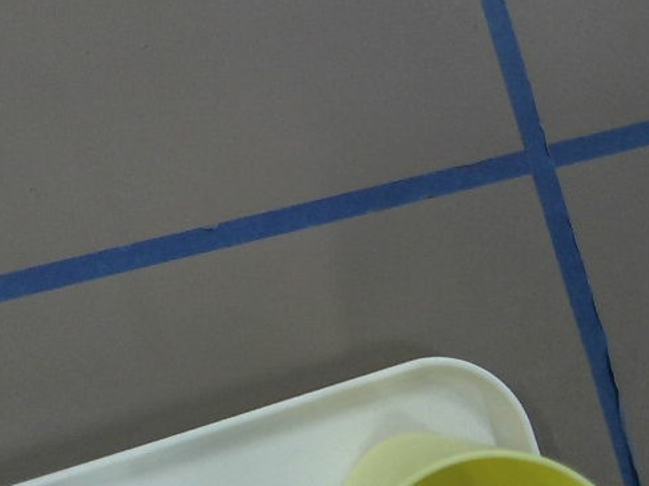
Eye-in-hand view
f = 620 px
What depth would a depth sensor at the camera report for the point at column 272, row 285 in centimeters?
23.5 centimeters.

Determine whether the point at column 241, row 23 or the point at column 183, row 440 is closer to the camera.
The point at column 183, row 440.

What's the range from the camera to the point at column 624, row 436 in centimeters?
24.0 centimeters.

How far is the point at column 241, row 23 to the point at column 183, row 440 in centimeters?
16.1 centimeters.

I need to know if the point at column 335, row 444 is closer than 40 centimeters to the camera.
Yes.

